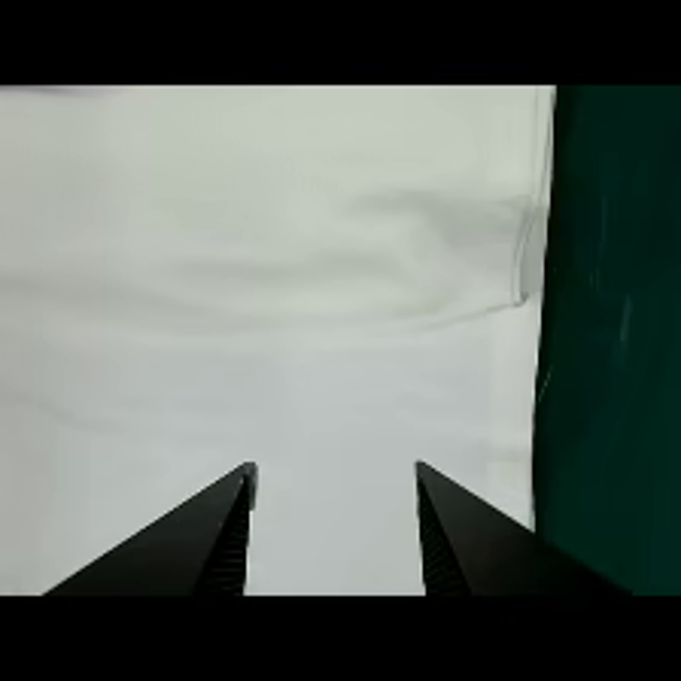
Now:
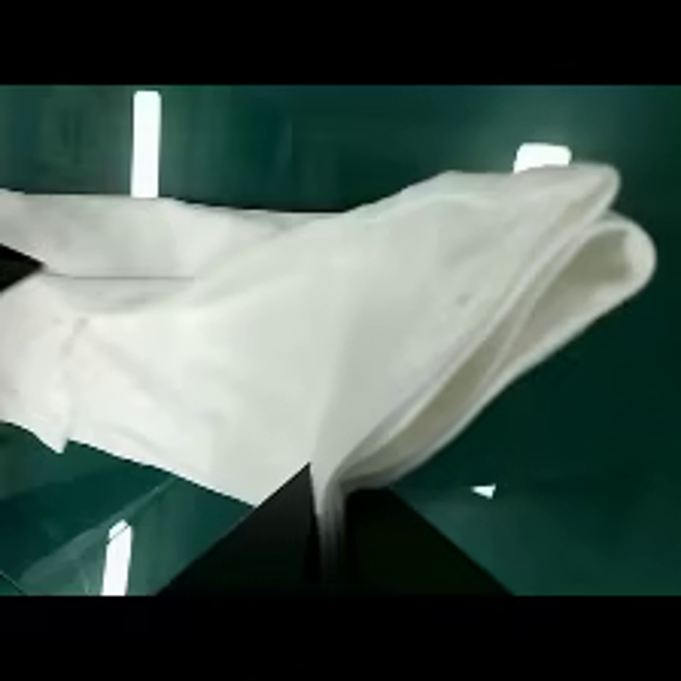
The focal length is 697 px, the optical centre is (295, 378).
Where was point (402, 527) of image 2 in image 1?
on the gripper
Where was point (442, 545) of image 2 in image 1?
on the gripper
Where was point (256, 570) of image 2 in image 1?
on the gripper
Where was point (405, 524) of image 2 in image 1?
on the gripper
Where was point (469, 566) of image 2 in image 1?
on the gripper
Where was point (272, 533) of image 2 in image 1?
on the gripper
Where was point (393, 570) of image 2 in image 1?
on the gripper
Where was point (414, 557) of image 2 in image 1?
on the gripper
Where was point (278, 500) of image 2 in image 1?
on the gripper
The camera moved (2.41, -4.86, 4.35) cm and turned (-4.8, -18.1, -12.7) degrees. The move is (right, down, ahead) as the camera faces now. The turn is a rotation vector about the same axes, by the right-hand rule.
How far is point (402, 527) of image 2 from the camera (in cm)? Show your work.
In image 1: it moves with the camera, so can't triangulate
Depth ≈ 12.9 cm
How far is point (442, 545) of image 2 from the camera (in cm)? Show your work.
In image 1: it moves with the camera, so can't triangulate
Depth ≈ 12.2 cm
